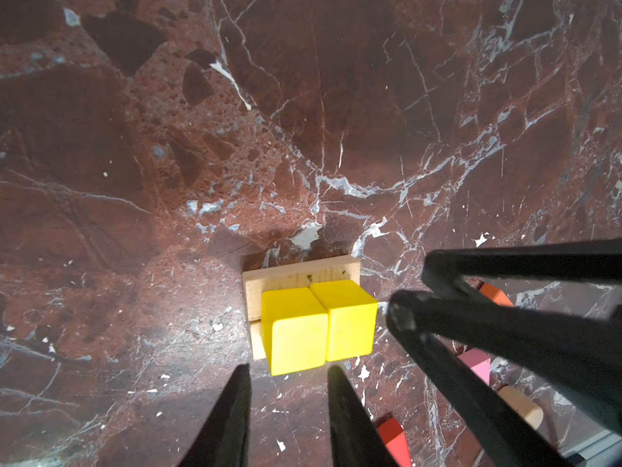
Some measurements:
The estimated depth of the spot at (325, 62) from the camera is 5.9 inches.
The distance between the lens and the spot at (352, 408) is 2.9 inches.
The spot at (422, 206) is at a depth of 7.9 inches.
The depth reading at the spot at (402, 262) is 8.1 inches.
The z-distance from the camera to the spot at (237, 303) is 6.5 inches.
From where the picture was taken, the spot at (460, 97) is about 7.5 inches away.
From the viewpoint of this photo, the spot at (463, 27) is 7.1 inches away.
